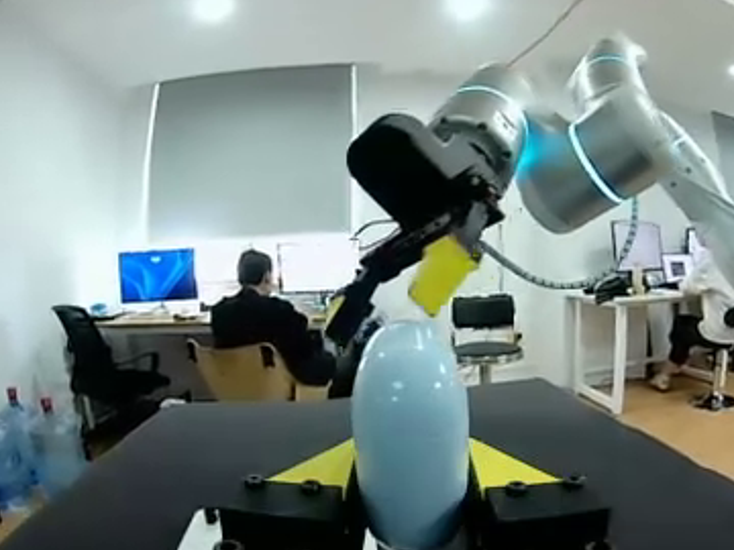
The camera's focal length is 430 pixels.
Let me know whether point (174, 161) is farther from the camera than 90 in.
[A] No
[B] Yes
B
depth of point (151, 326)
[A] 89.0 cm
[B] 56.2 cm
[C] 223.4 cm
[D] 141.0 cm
C
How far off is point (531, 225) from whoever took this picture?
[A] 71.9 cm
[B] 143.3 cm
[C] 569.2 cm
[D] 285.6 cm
D
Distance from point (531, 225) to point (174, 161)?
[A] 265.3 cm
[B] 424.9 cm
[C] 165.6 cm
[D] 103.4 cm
A
